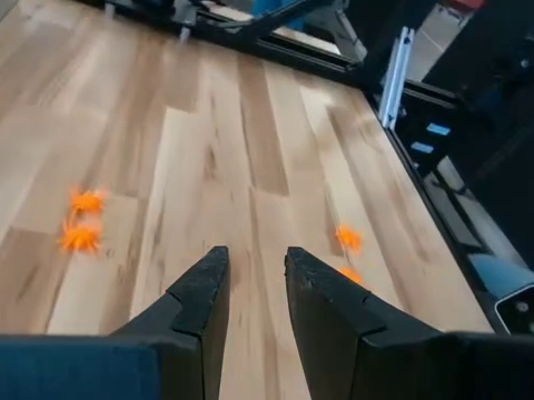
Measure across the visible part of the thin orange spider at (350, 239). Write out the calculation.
Physical size: about 2.6 cm
Endpoints: (337, 231), (360, 245)
Size in pixels = sqrt((360 - 337)^2 + (245 - 231)^2) = 27 px
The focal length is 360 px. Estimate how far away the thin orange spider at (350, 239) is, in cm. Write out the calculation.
Depth = focal length * physical size / size in pixels = 360 * 2.6 / 27 = 34.7 cm
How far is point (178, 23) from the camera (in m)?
0.519
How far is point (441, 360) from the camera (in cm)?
4.2
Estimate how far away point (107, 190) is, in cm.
28.9
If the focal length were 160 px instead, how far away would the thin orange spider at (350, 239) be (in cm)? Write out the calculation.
Depth = focal length * physical size / size in pixels = 160 * 2.6 / 27 = 15.4 cm
